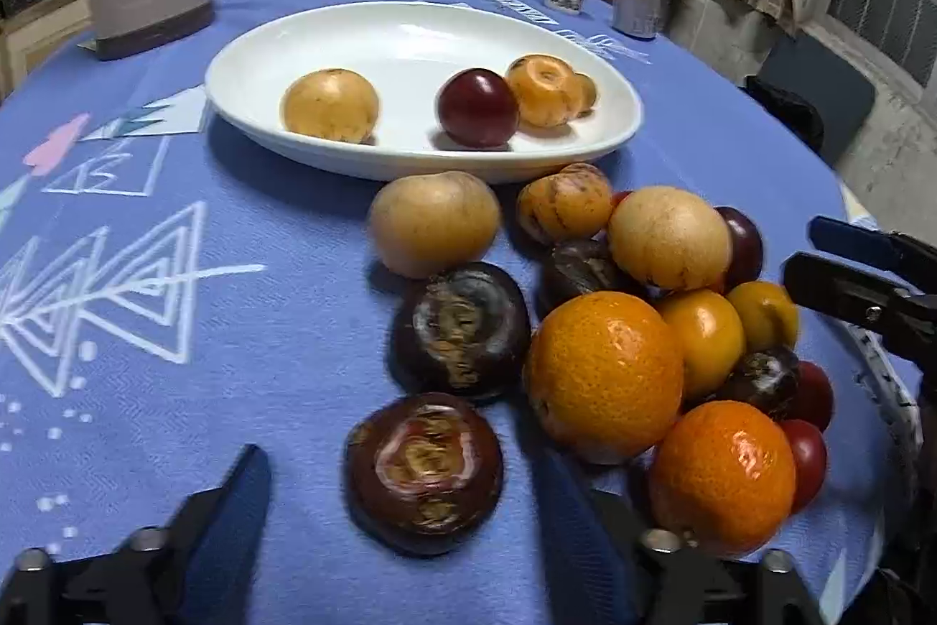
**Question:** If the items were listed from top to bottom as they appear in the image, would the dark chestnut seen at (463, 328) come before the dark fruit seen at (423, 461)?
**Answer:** yes

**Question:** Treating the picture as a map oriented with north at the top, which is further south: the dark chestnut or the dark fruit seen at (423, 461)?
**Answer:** the dark fruit

